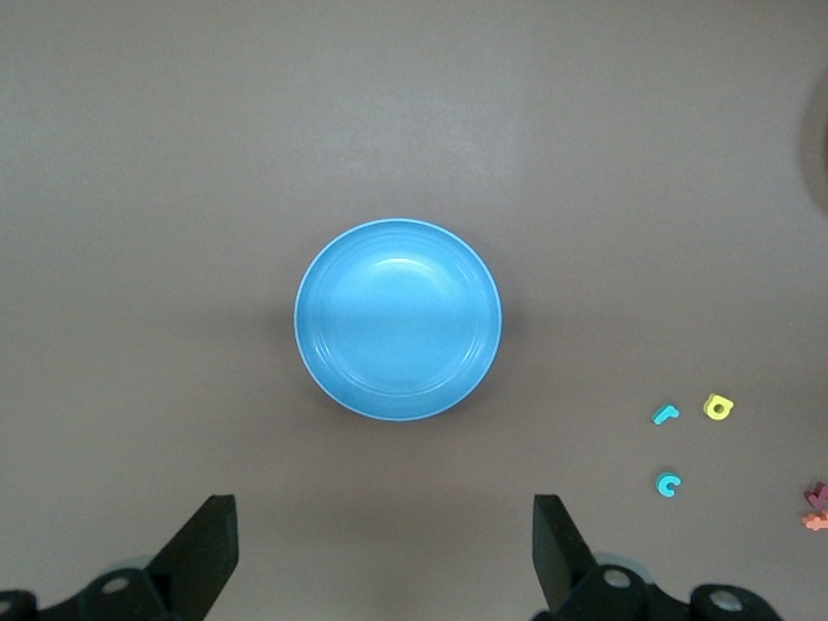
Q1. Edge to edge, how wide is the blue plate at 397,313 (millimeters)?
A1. approximately 197 mm

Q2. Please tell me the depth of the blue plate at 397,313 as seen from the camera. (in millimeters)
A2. approximately 497 mm

